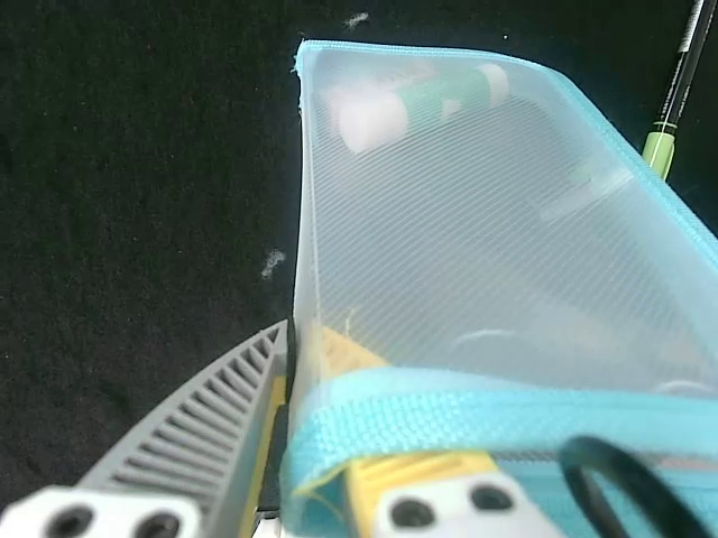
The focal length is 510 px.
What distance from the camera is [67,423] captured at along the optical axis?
0.919 ft

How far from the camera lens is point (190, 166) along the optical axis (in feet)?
0.921

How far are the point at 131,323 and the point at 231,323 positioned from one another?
5.5cm

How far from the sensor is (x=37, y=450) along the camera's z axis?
0.918ft

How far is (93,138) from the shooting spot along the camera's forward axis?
0.279 m

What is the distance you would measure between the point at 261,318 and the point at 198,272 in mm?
45

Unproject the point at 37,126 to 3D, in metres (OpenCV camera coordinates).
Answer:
(-0.178, -0.079, 0.281)

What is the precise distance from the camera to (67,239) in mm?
282

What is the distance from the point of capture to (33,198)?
0.917 ft

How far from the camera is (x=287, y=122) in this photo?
10.84 inches

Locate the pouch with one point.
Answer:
(471,224)

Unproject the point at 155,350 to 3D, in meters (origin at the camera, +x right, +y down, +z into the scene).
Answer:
(-0.113, 0.045, 0.283)

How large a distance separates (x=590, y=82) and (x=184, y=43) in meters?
0.223

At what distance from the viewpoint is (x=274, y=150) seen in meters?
0.277
